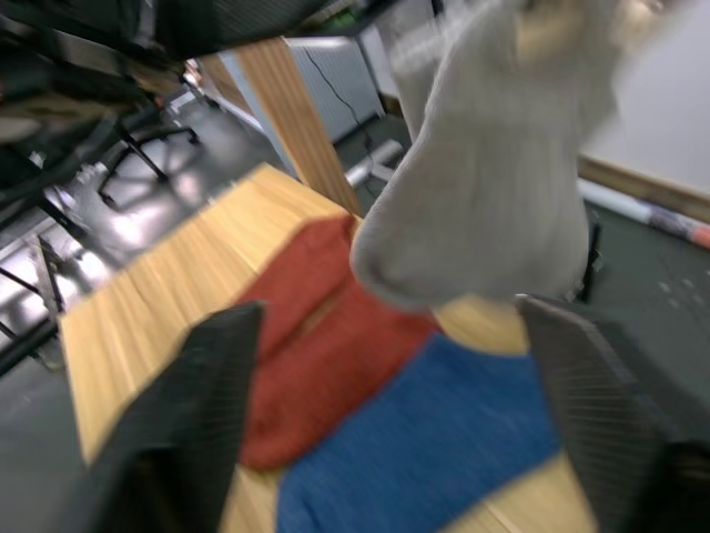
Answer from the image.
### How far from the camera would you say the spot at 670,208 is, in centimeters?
approx. 103.3 centimeters

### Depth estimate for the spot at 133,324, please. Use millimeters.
approx. 411 millimeters

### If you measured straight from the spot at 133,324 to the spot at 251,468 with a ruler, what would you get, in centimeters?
approx. 21.4 centimeters

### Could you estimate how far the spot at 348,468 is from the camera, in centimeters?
approx. 24.8 centimeters

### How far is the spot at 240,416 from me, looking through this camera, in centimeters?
approx. 8.3 centimeters

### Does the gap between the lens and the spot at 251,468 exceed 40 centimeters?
no

